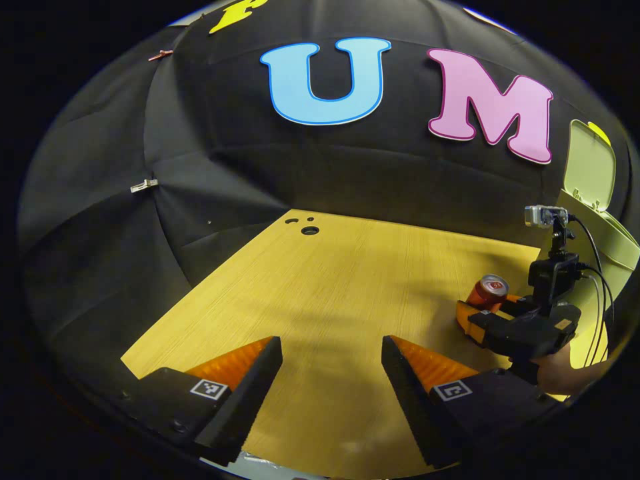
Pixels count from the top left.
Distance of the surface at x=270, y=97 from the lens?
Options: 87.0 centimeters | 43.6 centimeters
43.6 centimeters
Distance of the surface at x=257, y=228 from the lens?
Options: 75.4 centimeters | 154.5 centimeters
75.4 centimeters
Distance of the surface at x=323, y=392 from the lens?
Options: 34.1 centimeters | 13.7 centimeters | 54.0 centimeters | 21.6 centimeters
21.6 centimeters
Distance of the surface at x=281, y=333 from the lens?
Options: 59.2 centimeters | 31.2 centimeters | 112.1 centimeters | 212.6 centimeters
31.2 centimeters
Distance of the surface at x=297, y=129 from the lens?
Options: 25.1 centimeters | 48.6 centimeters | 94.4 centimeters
48.6 centimeters
